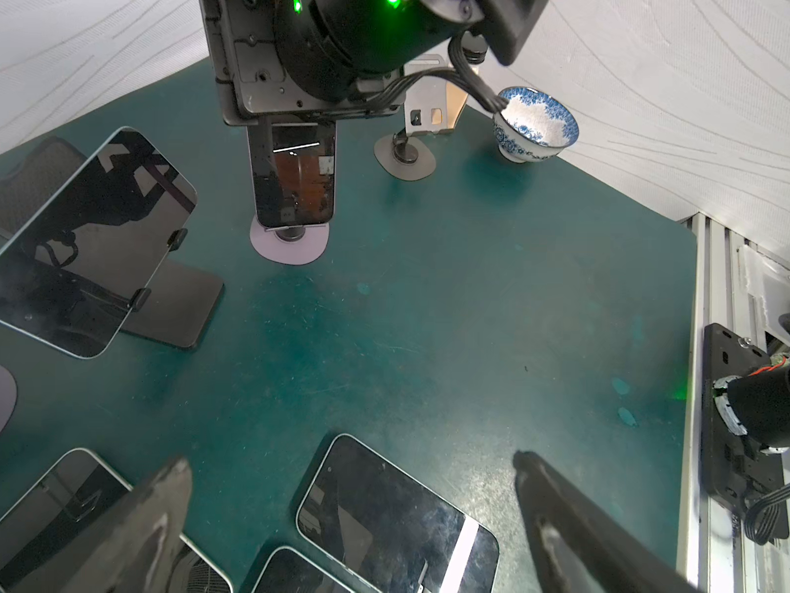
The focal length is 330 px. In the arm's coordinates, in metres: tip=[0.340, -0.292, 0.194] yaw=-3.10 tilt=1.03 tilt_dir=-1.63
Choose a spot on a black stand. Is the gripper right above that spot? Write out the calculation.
Black stand: pixel (176, 308)
Spot straight below the gripper: (309, 495)
Gap right in the picture: about -0.125 m
Gap up in the picture: about 0.133 m
Picture right, in the arm's axes = (cos(yaw), sin(yaw)) = (cos(-3.10), sin(-3.10)) = (-0.999, -0.042)
Picture up, in the arm's axes = (-sin(yaw), cos(yaw)) = (0.042, -0.999)
Move = gap right * picture right + gap up * picture up = -0.125 * (-0.999, -0.042) + 0.133 * (0.042, -0.999) = (0.130, -0.128) m
Goal = tip + move = (0.340, -0.292) + (0.130, -0.128) = (0.470, -0.420) m
Distance to move = sqrt(0.130^2 + (-0.128)^2) = 0.182 m
Lined up (within 0.02 m)? 0.182 >= 0.02, so no
